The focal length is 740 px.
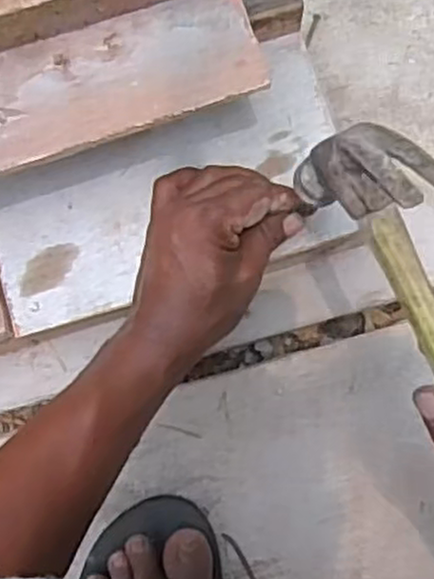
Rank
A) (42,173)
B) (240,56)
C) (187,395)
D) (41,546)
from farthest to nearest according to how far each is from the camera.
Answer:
(187,395), (42,173), (240,56), (41,546)

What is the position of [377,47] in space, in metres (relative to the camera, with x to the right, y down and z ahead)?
(0.121, -0.183, 0.553)

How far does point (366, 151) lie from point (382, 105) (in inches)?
9.62

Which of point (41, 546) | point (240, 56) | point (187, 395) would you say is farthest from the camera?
point (187, 395)

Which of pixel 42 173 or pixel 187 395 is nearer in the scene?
pixel 42 173

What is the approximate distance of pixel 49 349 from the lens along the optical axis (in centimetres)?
55.1

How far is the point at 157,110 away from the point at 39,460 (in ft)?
0.632

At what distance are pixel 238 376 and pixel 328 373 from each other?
0.064 meters

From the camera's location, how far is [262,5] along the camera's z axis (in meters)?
0.442

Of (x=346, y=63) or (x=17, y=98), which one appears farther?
(x=346, y=63)

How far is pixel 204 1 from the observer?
0.407 m

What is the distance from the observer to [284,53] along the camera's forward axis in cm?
48.5

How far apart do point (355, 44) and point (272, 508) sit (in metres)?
0.346

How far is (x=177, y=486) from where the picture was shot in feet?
1.761

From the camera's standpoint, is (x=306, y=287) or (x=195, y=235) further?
(x=306, y=287)

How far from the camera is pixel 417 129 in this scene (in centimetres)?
54.4

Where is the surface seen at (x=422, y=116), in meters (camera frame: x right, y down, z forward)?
(0.152, -0.128, 0.546)

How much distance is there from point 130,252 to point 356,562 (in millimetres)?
265

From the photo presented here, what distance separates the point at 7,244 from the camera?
1.582ft

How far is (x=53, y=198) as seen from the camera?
0.484 metres

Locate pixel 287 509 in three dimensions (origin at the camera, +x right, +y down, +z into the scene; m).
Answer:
(0.050, 0.155, 0.535)

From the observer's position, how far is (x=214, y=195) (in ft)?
1.371

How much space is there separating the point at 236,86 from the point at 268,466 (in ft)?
0.897
